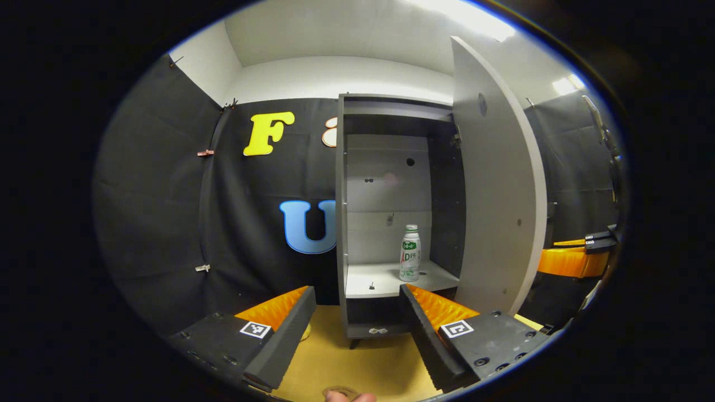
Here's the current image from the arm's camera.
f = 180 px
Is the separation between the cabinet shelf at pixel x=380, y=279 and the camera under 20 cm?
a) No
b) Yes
a
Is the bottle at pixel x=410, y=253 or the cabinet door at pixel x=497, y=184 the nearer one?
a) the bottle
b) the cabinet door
b
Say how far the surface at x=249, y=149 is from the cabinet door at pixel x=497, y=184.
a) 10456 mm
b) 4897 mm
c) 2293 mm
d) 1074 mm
d
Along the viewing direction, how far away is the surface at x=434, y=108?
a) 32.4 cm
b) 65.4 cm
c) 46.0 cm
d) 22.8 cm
c
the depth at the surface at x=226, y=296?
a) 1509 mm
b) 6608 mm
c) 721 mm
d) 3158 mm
c
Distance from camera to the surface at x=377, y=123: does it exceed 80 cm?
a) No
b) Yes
a
